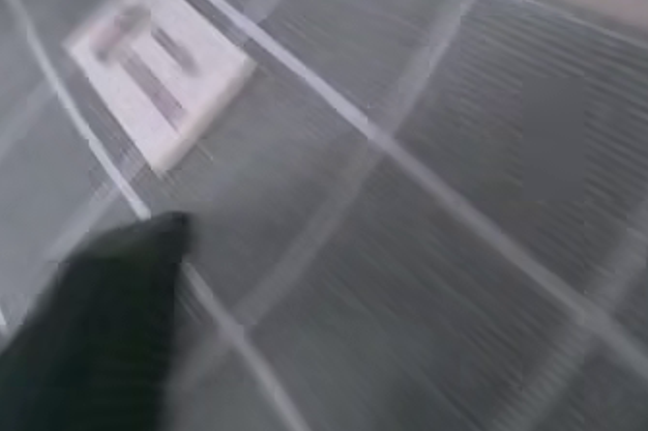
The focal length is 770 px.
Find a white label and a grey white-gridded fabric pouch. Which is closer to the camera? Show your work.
White label: pixel (163, 68), depth ≈ 13.8 cm
Grey white-gridded fabric pouch: pixel (480, 174), depth ≈ 9.0 cm
Comparison: 9.0 < 13.8
Closer: grey white-gridded fabric pouch
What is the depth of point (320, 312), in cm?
9.4
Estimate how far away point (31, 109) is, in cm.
16.0
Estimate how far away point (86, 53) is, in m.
0.158
